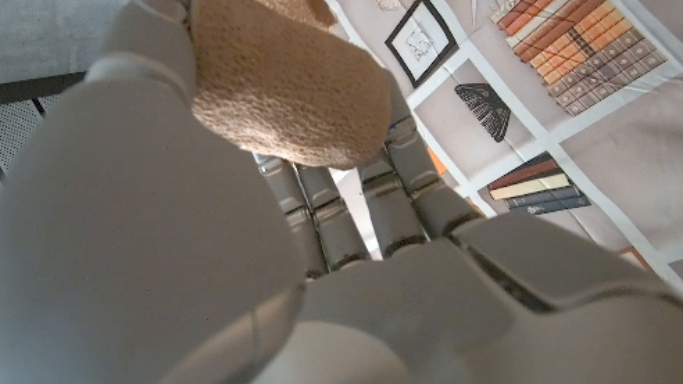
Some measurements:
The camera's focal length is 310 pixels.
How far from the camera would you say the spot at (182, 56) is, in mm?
approximately 76 millimetres
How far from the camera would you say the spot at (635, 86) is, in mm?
approximately 455 millimetres
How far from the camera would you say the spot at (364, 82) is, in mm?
approximately 119 millimetres
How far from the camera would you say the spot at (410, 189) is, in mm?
approximately 125 millimetres
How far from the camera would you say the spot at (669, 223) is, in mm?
approximately 488 millimetres
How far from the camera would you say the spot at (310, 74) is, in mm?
approximately 106 millimetres
